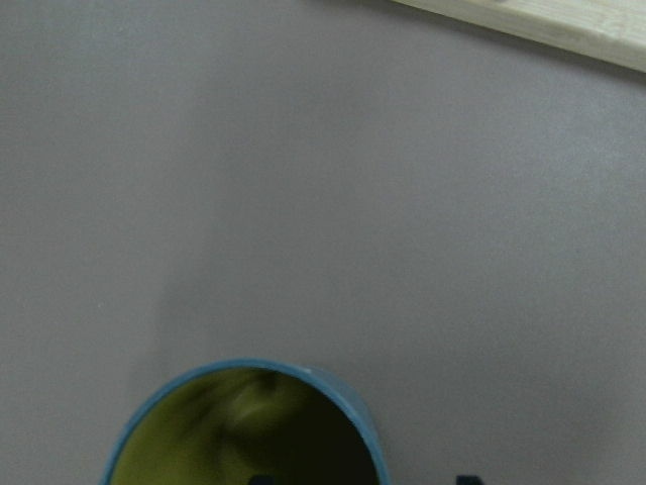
The camera is separated from the surface at (250, 131) by 26.4 centimeters.
Seen from the camera, the surface at (126, 454) lies at a depth of 16.6 centimeters.
The surface at (265, 23) appears at a camera distance of 28.1 centimeters.
distance from the surface at (8, 372) to the surface at (385, 349) is roughly 19.8 centimeters
Taking the surface at (385, 349) as the reference, the surface at (330, 103) is farther away by 3.5 centimeters.
